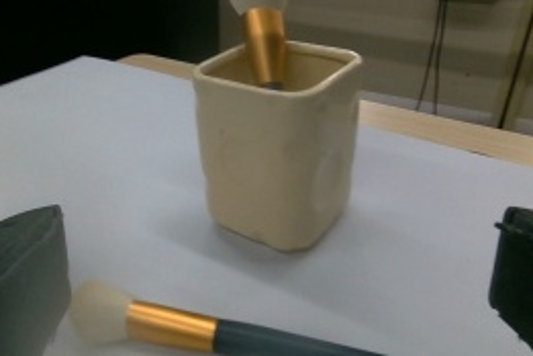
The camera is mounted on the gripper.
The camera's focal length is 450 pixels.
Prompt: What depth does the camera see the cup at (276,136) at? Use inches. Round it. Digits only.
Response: 9

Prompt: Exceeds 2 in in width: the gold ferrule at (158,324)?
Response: no

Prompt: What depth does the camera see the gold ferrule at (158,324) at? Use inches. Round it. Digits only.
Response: 9

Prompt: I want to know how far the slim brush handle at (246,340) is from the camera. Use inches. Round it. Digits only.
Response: 8

